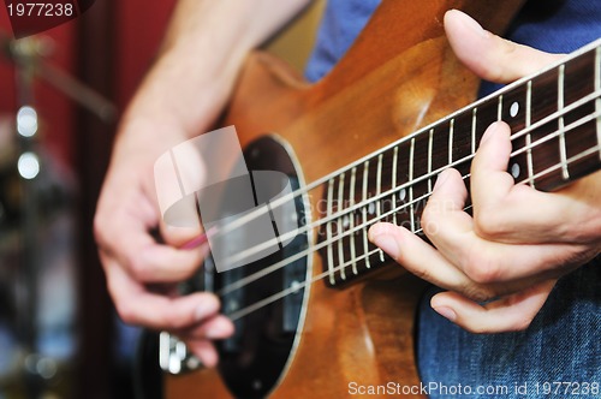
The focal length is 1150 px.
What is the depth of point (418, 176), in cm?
65.6
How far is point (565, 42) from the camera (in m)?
0.67
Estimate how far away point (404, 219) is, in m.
0.67
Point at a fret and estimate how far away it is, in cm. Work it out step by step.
Pixel: (561, 123)
Opposite edges: (560, 65), (564, 179)
Apparent size = √((564 − 560)² + (179 − 65)²) = 114 px
Physical size ≈ 5.5 cm
Depth = focal length × physical size / apparent size = 1150 × 5.5 / 114 = 55.5 cm
